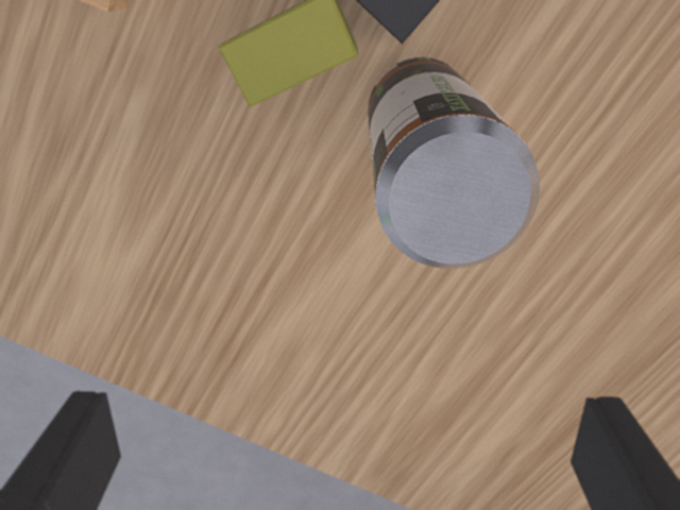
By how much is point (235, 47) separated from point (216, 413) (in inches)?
9.86

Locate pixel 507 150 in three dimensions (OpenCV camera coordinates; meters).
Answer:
(0.051, -0.032, 0.179)

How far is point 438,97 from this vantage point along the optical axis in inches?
8.05

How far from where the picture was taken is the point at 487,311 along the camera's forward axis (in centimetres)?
36.1

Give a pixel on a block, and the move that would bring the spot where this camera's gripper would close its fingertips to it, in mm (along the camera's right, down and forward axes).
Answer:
(289, 49), offset (-23, -121, 159)

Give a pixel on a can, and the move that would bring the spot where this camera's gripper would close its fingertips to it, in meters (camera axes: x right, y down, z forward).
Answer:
(446, 168), offset (0.032, -0.057, 0.081)

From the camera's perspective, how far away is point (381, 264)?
34.8 cm

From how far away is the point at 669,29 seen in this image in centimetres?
28.7

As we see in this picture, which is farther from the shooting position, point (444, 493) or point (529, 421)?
point (444, 493)

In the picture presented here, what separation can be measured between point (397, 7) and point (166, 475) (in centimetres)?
170.6

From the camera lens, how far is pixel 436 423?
1.319 ft

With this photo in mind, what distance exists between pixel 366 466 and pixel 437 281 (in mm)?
159

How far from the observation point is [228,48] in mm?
260

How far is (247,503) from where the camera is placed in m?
1.744

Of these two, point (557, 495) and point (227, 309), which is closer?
point (227, 309)

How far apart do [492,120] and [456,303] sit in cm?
19.5

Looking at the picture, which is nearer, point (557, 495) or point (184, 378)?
point (184, 378)

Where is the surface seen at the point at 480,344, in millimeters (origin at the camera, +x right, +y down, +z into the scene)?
(90, 57, 372)

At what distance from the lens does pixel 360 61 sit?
29.7cm
